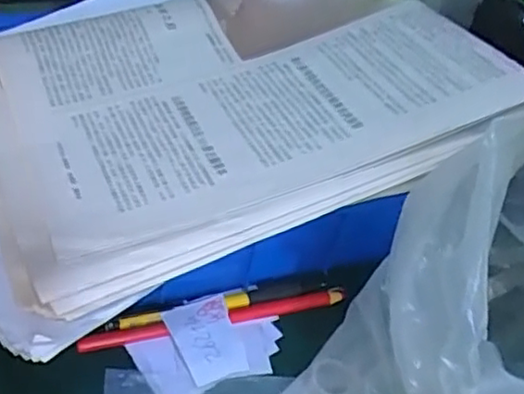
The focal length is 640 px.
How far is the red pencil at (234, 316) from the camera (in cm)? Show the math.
Edges: (76, 345), (345, 294)
True size across the line of sight ~ 16.6 cm
Size in pixels = sqrt((345 - 76)**2 + (345 - 294)**2) = 274 px
Depth = focal length * true size / size in pixels = 640 * 16.6 / 274 = 38.8 cm
